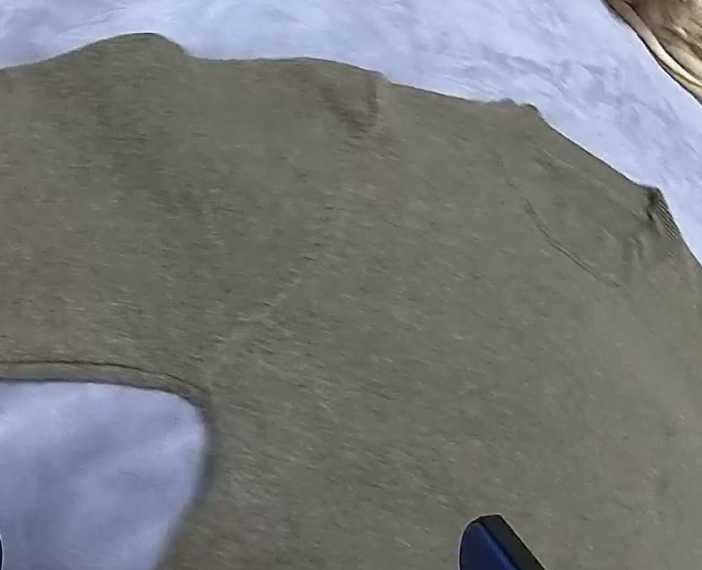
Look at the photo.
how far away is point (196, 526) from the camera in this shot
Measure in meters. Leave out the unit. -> 0.182
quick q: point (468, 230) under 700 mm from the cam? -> yes
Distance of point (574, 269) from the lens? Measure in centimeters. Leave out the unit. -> 31.5
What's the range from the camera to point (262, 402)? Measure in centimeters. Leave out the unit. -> 20.5
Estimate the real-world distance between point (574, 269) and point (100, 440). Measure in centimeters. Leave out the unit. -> 27.2
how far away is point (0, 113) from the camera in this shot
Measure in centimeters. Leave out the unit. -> 19.8
